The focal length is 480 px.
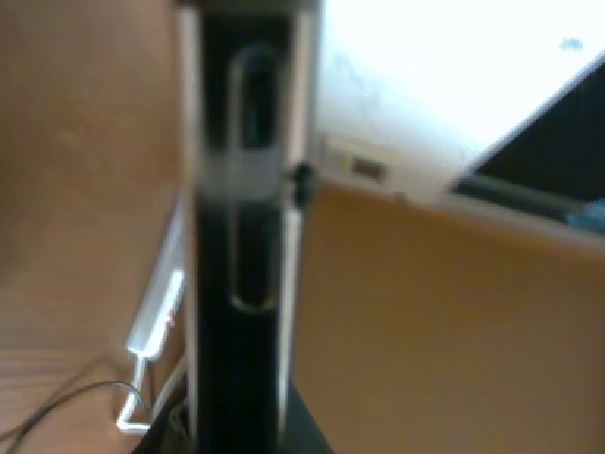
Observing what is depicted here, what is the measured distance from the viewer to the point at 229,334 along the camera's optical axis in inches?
2.60

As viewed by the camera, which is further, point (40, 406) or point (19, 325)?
point (40, 406)

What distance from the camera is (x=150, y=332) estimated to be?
1.738 ft

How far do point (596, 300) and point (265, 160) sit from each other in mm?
1097

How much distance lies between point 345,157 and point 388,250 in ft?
0.717

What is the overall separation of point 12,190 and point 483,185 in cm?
85.8

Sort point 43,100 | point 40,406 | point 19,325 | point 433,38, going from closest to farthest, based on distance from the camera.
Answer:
point 43,100 → point 19,325 → point 40,406 → point 433,38

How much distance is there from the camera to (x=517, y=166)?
2.725 ft

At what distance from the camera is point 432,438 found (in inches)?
35.00

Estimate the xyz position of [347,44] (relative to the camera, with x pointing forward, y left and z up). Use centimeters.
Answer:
(55.5, -5.1, 21.1)

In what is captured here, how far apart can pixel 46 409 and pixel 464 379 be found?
76.0cm

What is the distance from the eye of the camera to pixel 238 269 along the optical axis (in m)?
0.064

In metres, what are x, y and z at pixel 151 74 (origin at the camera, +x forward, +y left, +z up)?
(0.396, 0.130, 0.132)

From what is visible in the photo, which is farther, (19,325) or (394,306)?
(394,306)

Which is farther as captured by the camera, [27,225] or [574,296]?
[574,296]

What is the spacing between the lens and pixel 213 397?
0.223ft

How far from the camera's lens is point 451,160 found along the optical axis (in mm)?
802

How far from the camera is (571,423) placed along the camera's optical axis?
0.910 meters

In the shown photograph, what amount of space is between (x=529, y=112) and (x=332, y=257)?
0.460 metres

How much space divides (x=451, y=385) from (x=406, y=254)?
0.833ft

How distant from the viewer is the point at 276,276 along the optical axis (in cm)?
6.5

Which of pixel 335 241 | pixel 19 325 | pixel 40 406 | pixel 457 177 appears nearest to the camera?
pixel 19 325

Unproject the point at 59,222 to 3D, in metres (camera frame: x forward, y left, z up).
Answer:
(0.311, 0.167, 0.003)
